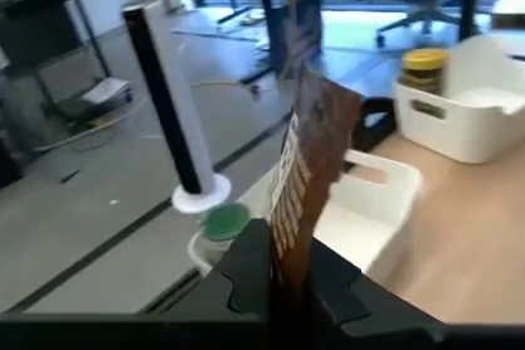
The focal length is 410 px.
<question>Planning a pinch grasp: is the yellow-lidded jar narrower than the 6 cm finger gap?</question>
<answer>yep</answer>
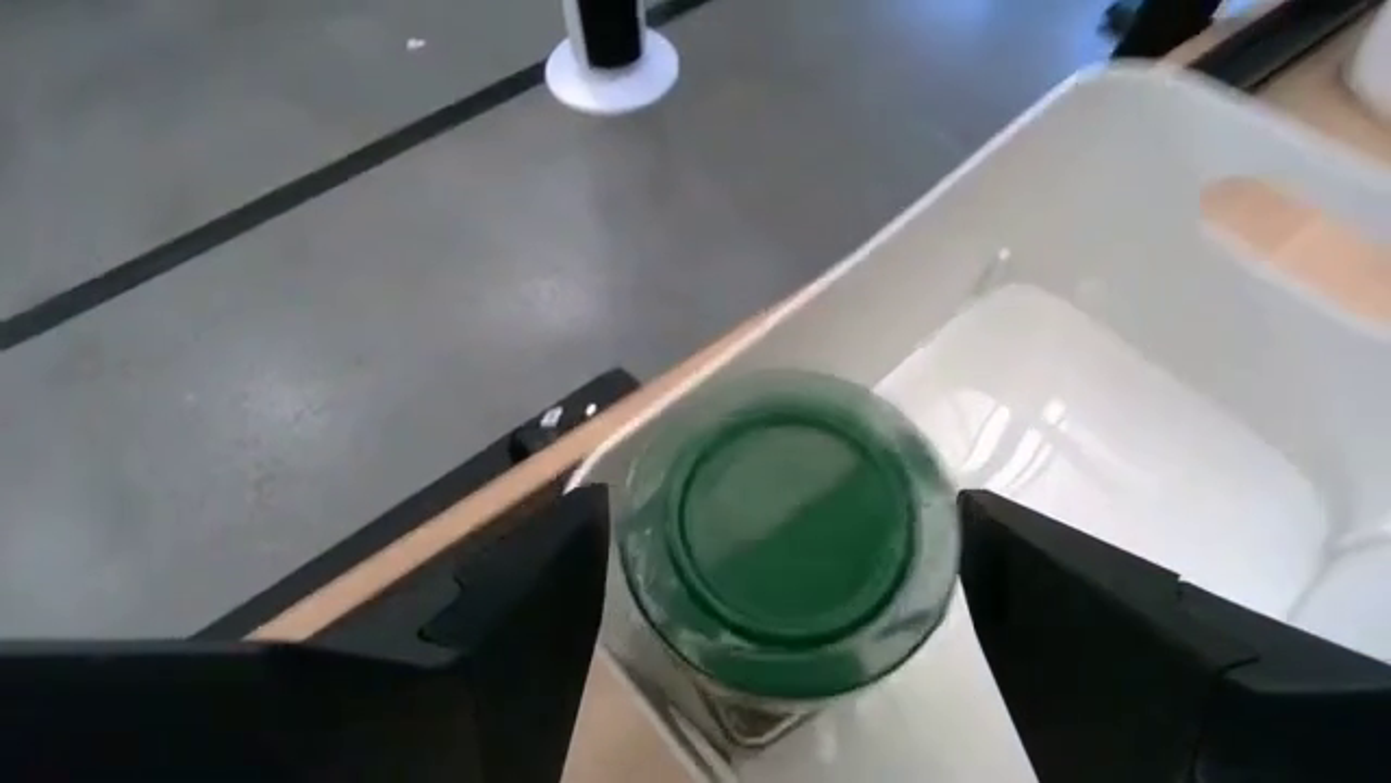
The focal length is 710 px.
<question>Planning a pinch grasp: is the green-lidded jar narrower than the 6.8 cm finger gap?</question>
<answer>yep</answer>
